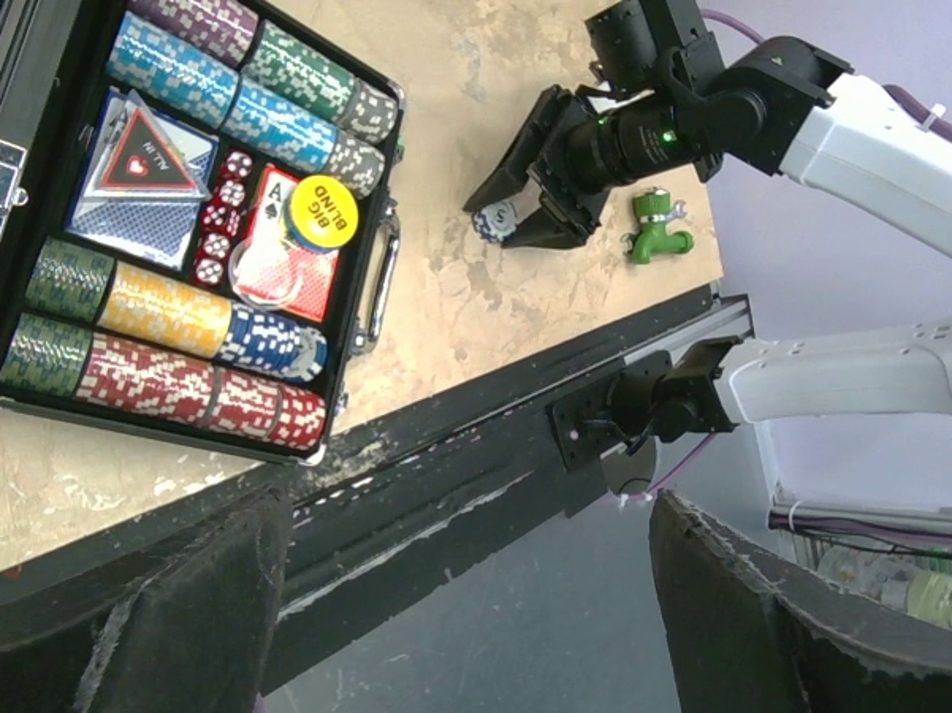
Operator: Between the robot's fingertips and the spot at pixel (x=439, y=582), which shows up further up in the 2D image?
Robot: The robot's fingertips are further up in the 2D image.
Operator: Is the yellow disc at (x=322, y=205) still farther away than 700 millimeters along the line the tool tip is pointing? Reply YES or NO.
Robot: NO
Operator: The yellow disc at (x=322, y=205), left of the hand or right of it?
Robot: The answer is left.
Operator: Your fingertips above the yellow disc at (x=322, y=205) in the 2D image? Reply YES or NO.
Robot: NO.
